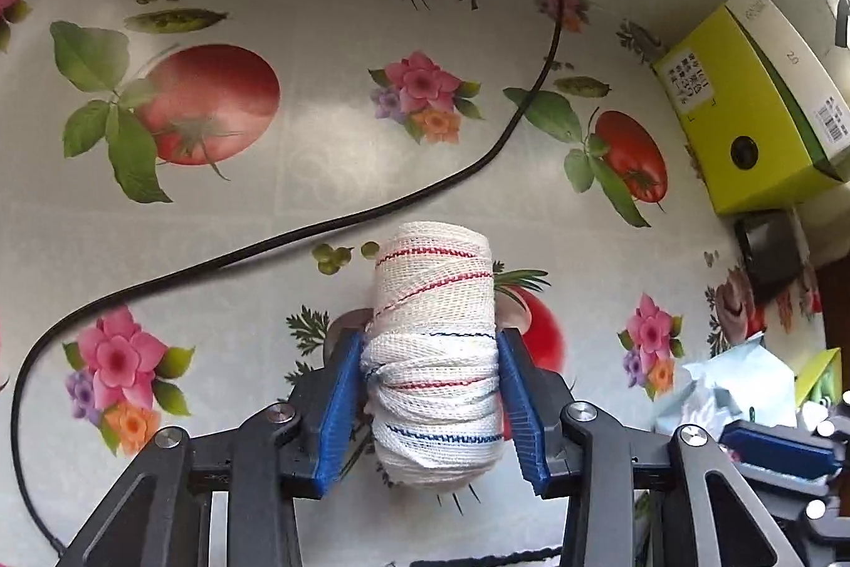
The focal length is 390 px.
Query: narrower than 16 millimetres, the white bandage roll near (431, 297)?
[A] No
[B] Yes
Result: A
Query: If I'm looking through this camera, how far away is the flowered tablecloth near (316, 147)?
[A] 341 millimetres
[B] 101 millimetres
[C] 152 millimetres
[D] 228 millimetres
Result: C
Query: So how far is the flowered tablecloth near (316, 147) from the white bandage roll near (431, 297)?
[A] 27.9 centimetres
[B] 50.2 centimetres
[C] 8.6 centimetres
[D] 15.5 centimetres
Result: C
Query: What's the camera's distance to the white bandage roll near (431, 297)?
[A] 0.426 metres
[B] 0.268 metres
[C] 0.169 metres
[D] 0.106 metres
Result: D
